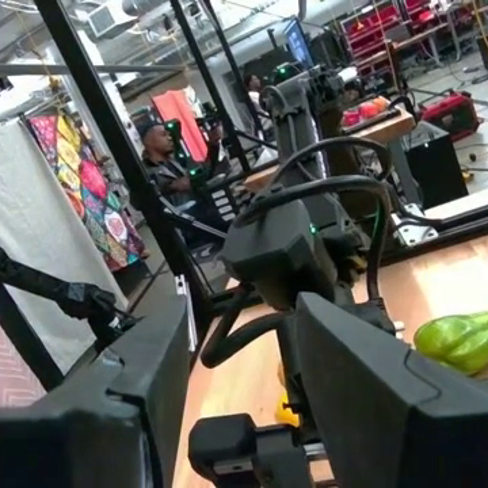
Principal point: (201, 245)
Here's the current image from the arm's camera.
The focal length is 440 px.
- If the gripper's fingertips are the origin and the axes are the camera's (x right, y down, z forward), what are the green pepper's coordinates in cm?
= (25.5, 8.0, 33.6)
